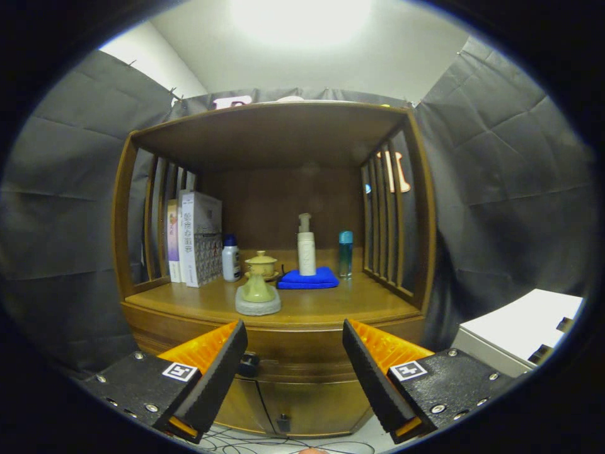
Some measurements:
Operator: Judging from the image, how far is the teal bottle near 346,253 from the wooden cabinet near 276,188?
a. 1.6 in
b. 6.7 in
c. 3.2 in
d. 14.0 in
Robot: d
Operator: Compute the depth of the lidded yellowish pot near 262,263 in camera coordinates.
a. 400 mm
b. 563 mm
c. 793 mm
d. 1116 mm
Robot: b
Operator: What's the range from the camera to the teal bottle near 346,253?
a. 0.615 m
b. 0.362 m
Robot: a
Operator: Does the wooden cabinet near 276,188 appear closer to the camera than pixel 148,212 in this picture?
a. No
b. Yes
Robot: a
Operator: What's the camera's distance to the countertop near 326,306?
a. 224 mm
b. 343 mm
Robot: b
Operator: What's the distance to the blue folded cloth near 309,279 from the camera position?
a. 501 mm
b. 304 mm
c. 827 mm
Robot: a
